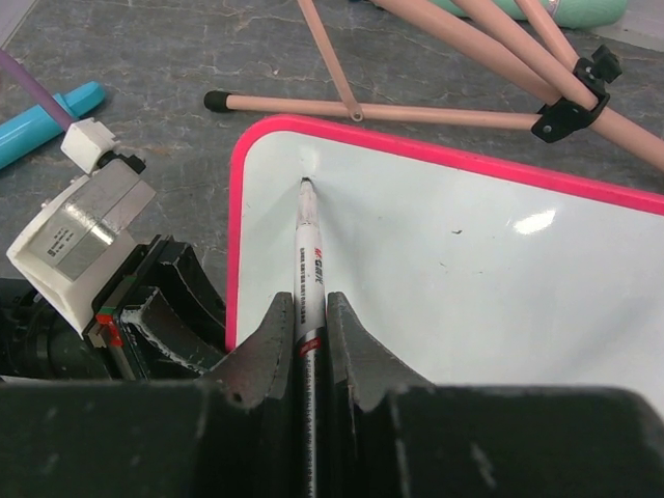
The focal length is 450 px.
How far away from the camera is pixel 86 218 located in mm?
172

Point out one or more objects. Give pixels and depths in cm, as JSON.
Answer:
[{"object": "marker", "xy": [308, 259], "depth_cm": 14.7}]

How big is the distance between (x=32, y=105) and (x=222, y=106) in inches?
8.36

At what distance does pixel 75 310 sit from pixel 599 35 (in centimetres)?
51.8

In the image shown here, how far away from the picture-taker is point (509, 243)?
7.09 inches

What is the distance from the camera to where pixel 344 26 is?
47.2 centimetres

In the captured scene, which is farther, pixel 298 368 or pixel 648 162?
pixel 648 162

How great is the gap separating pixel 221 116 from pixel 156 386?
0.448m

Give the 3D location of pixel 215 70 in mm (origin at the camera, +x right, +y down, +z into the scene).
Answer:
(-122, -187, 464)

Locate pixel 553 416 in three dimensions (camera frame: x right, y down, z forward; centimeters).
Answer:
(1.5, 1.2, 3.1)

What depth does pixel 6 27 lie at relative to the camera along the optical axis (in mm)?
497

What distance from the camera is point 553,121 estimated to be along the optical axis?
34.6 centimetres

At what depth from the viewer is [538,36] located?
1.238 ft

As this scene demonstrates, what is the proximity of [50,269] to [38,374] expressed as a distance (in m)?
0.093

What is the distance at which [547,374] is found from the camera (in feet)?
0.680

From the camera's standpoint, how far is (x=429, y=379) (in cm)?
22.6

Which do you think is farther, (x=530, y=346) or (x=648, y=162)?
(x=648, y=162)

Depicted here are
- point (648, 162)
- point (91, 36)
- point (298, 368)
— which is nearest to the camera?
point (298, 368)
